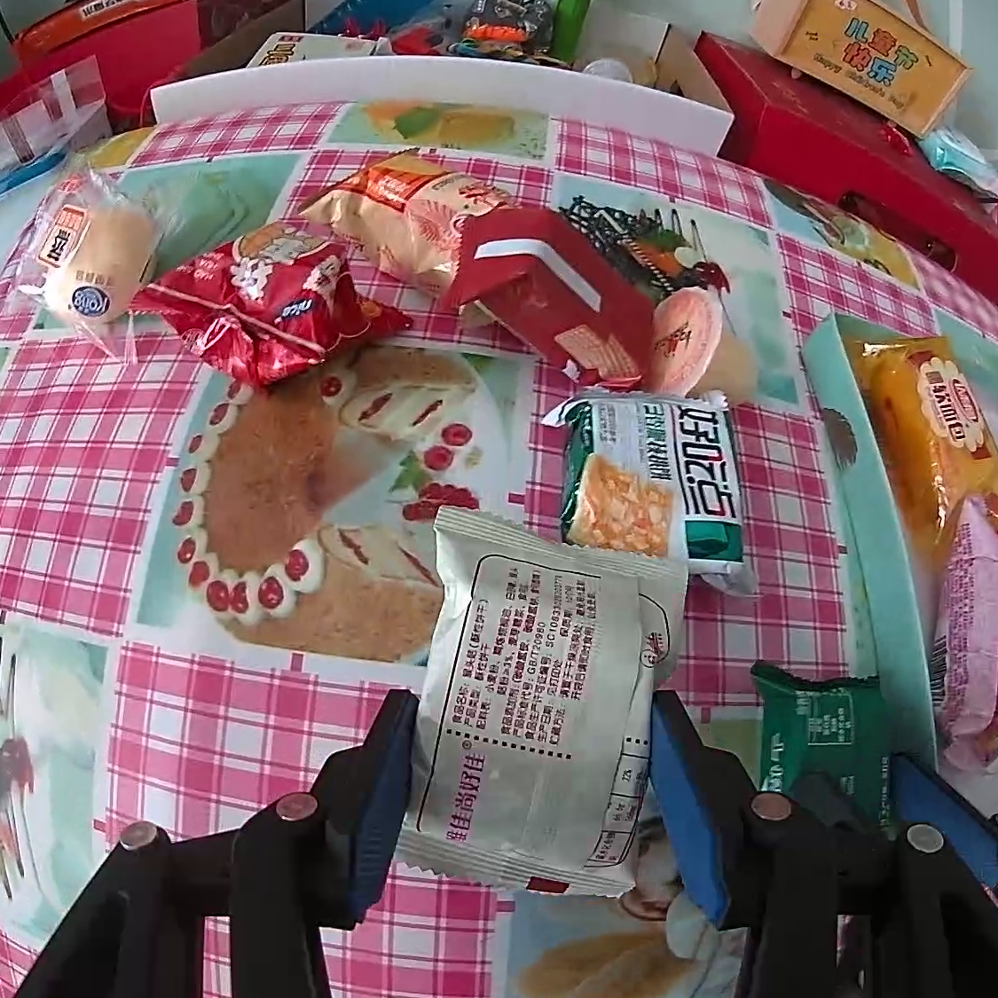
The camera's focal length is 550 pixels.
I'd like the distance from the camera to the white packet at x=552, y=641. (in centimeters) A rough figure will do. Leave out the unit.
12
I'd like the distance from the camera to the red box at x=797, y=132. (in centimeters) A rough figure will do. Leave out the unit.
28
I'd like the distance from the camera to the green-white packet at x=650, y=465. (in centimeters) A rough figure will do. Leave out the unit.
16
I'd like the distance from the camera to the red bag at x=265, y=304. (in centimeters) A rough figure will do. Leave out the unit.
13
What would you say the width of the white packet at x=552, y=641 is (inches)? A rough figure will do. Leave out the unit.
2
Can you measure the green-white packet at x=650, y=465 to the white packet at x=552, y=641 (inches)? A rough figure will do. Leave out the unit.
3
